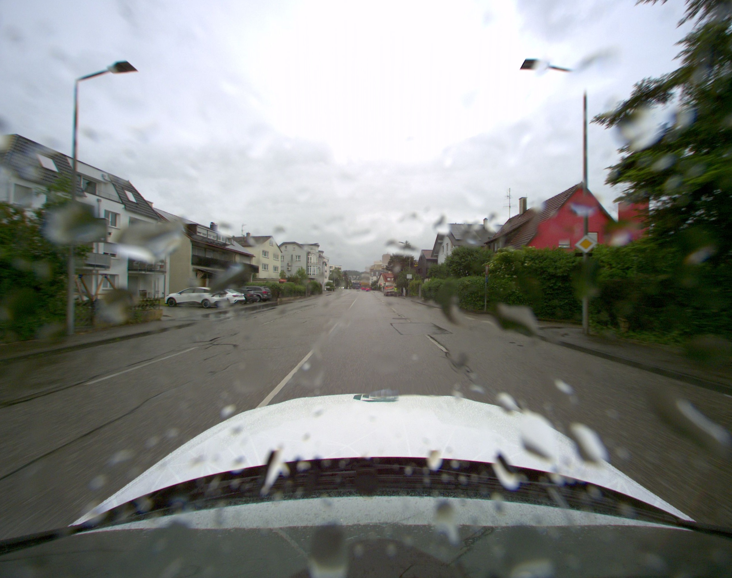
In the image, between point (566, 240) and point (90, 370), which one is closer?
point (90, 370)

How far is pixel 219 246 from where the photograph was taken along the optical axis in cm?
3795

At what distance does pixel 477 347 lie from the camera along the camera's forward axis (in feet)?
23.3

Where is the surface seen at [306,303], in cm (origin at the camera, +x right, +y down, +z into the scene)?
(-607, 145, 2868)

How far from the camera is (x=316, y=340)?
8.48 m

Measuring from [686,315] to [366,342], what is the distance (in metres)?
7.38

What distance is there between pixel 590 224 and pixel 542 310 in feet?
32.3

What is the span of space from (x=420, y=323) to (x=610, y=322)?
6263mm

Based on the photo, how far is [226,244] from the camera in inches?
1708

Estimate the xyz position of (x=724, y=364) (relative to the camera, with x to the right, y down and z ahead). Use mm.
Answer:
(6715, 1389, 5038)

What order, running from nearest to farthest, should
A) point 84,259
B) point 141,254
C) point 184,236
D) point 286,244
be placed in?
point 84,259
point 141,254
point 184,236
point 286,244

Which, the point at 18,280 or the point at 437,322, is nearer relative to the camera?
the point at 18,280

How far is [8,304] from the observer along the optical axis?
25.8ft

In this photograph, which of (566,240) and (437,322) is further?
(566,240)

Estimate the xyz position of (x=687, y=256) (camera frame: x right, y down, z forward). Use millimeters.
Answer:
(7611, -761, 6378)

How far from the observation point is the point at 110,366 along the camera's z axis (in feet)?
19.1

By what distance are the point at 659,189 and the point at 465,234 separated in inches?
1313

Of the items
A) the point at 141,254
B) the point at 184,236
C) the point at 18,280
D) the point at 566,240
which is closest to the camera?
the point at 18,280

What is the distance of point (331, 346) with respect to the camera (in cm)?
745

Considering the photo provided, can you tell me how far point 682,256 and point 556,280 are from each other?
10866 mm

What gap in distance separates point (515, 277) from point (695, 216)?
1299 cm

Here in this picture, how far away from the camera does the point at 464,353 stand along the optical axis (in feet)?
21.1

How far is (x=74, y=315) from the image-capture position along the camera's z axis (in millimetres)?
9287
